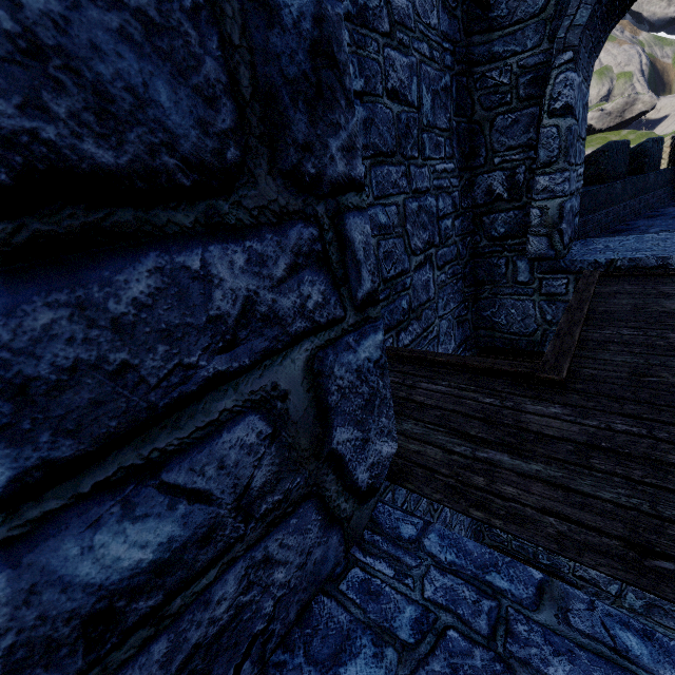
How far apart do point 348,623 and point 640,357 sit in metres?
2.77

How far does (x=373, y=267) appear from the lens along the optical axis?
1.45 m

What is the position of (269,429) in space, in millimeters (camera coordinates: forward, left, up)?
(1055, 213, -288)

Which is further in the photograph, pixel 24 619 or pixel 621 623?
pixel 621 623

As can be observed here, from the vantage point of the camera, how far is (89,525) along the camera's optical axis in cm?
70

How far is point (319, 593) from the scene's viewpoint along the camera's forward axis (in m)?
1.36

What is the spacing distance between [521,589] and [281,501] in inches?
37.9

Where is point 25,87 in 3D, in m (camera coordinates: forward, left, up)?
(0.57, 0.52, 0.42)

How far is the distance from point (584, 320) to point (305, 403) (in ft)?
10.9

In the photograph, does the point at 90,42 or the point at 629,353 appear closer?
the point at 90,42

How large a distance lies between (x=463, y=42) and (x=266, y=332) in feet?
22.7

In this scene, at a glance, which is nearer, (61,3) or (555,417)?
(61,3)

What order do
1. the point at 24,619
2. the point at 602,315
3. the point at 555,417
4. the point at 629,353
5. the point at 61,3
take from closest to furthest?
the point at 61,3 → the point at 24,619 → the point at 555,417 → the point at 629,353 → the point at 602,315

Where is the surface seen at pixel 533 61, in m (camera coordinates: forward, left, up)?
(5.21, -3.02, 4.26)

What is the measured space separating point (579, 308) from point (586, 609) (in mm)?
3090

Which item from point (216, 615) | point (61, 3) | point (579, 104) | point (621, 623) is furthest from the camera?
point (579, 104)

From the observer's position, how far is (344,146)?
1.20 metres

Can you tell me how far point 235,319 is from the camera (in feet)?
3.03

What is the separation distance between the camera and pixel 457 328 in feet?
22.0

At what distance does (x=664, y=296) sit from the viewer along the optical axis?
3.57 meters

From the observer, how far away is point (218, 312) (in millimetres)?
883

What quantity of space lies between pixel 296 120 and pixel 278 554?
4.58ft

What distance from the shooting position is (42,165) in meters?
0.59
